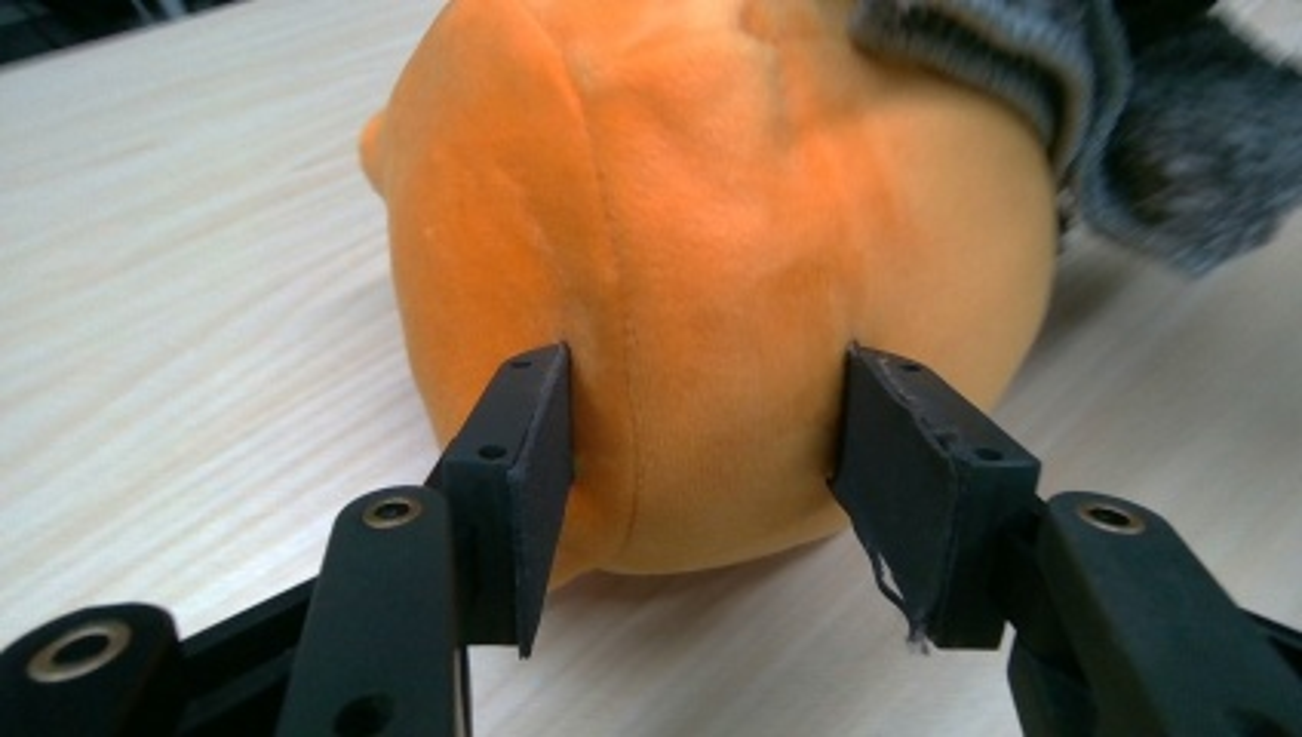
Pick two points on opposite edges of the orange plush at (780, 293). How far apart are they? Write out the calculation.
Physical size ≈ 12.5 cm
Endpoints: (397, 293), (1045, 293)
Size in the image = 1045 - 397 = 648 px
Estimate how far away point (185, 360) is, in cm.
19.0
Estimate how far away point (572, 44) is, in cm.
11.0
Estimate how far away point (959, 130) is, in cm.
12.3
